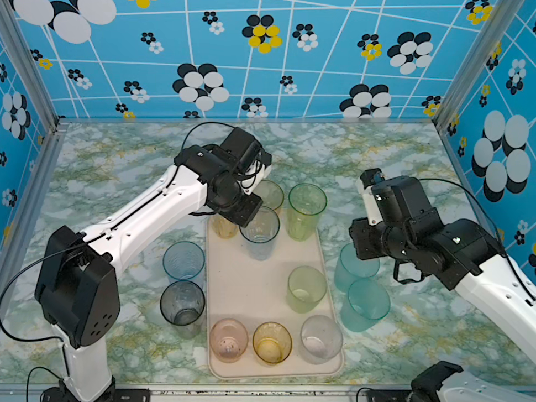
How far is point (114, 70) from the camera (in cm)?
114.1
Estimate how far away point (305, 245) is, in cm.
96.3
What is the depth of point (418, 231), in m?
0.56
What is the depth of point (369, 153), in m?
1.15
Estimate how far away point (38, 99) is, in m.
1.19
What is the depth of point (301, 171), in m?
1.11
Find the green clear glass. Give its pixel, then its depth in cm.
(316, 200), 90.7 cm
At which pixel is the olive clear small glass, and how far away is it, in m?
(272, 343), 0.826 m
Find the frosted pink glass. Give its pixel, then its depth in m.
(229, 338), 0.831 m
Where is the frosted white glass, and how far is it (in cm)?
(320, 340), 82.4 cm
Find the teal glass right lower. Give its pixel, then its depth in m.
(363, 307), 0.866 m
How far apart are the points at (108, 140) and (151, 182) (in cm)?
20.7
